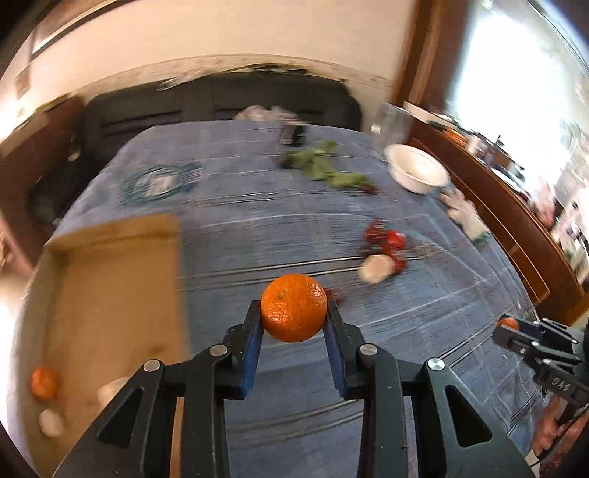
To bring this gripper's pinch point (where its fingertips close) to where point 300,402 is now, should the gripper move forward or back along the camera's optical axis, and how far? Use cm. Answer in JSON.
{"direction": "forward", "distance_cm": 2.4}

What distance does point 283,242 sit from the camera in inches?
10.79

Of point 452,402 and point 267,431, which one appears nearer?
point 452,402

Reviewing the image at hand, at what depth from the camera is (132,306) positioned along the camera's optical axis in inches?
7.08

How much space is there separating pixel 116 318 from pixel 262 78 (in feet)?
4.362

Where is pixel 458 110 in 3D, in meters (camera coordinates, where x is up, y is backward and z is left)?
(0.771, -0.839, -0.926)

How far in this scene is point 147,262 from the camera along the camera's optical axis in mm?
218

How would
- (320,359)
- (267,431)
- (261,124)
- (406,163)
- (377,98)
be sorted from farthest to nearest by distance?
(377,98) → (261,124) → (406,163) → (320,359) → (267,431)

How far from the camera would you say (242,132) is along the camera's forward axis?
20.00 inches

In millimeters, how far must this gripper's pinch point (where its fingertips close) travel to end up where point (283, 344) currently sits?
80

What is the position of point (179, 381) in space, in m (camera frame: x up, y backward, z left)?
(-0.048, -0.063, 0.040)

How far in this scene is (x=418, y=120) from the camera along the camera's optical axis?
2.925ft

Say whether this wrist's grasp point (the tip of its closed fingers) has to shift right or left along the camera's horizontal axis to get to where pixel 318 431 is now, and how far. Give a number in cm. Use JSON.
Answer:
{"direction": "right", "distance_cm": 2.0}

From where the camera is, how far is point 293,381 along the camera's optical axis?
16.7 cm

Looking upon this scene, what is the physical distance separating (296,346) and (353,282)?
0.100 metres

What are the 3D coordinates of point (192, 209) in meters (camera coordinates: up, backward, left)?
(0.053, -0.291, 0.141)

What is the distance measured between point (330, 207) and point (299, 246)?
8.8 centimetres

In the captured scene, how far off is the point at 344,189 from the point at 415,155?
245mm

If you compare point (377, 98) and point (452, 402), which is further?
point (377, 98)

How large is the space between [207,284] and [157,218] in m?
0.095

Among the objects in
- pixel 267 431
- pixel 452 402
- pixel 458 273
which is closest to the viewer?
pixel 452 402

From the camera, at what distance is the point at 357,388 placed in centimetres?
6.3

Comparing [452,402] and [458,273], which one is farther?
[458,273]

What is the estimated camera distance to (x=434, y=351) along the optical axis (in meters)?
0.195

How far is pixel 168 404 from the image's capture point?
0.056 meters

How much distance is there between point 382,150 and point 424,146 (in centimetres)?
60.8

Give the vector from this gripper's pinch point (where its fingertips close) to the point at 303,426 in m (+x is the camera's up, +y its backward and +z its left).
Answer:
(-0.109, -0.009, -0.009)
